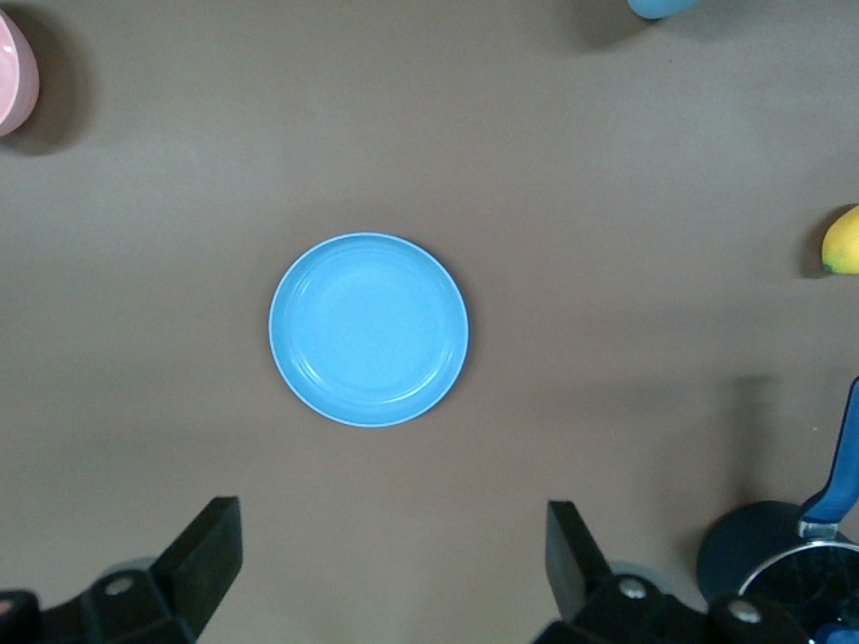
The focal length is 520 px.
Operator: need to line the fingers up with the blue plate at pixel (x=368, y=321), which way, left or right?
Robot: left
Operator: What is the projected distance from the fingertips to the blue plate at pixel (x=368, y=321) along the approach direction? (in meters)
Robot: 0.379
